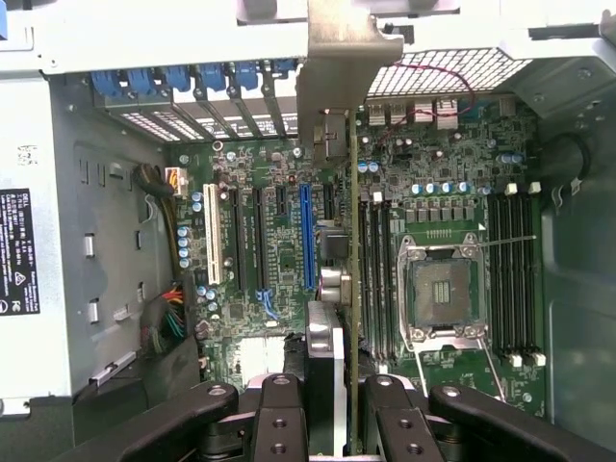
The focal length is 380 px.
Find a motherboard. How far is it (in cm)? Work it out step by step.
Location: (449, 230)
Endpoints: (183, 270), (539, 256)
Span in the image = √((539 − 183)² + (270 − 256)²) = 356 px
True span ≈ 31.5 cm
Distance = focal length × true span ÷ span in the image = 380 × 31.5 ÷ 356 = 33.6 cm
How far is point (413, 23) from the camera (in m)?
0.182
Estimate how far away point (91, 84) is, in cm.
22.3
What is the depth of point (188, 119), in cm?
26.5
